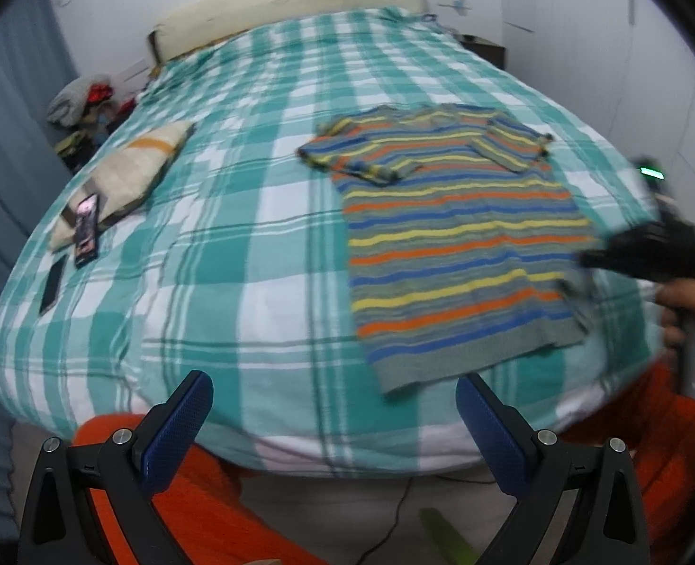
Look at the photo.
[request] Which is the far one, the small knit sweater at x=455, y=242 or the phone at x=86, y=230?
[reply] The phone
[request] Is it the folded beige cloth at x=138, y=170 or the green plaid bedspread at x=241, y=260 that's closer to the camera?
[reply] The green plaid bedspread
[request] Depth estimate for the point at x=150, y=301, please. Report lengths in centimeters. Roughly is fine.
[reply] Around 32 centimeters
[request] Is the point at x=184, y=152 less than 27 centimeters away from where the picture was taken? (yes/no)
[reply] No
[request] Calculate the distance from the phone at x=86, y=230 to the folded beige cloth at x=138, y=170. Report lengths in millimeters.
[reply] Around 171 millimeters
